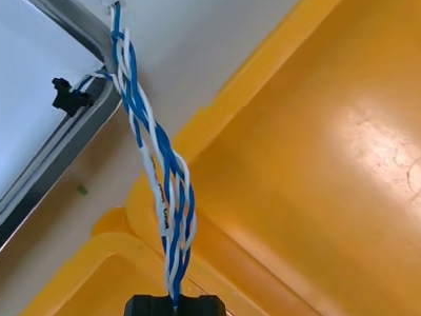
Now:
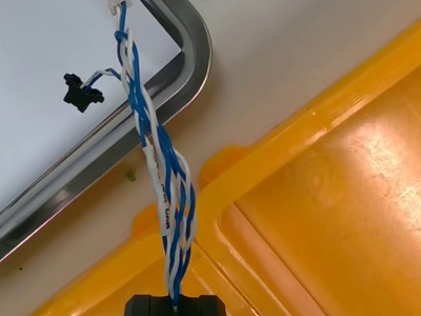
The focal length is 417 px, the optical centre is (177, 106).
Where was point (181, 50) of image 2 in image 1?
[103, 63]
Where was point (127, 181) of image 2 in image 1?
[80, 195]
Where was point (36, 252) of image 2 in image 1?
[7, 277]
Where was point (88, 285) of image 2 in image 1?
[46, 294]
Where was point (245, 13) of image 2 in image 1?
[157, 19]
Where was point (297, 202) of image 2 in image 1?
[241, 185]
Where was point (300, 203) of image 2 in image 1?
[244, 186]
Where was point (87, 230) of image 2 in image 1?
[51, 246]
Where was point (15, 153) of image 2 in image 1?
out of view
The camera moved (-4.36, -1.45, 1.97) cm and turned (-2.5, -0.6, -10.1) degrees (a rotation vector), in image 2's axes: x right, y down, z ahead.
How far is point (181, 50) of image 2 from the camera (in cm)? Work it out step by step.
Match in image 1: (103, 63)
Lens distortion: small
Corrected for the turn = (103, 63) rotated by (2.5, 0.6, 10.1) degrees = (117, 33)
Parallax in x = 117 - 181 = -64 px
Pixels from centre = 117 - 177 = -60 px
Depth = (focal length * move right - pixels from centre * move ahead) / parallax = (417 * (-4.36) - (-60) * 1.97) / (-64) = (-1818.12 - (-118.2)) / (-64) = -1699.92 / (-64) = 26.6 cm
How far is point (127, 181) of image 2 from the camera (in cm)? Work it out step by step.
Match in image 1: (80, 195)
Lens distortion: small
Corrected for the turn = (80, 195) rotated by (2.5, 0.6, 10.1) degrees = (73, 158)
Parallax in x = 73 - 127 = -54 px
Pixels from centre = 73 - 177 = -104 px
Depth = (focal length * move right - pixels from centre * move ahead) / parallax = (417 * (-4.36) - (-104) * 1.97) / (-54) = (-1818.12 - (-204.88)) / (-54) = -1613.24 / (-54) = 29.9 cm
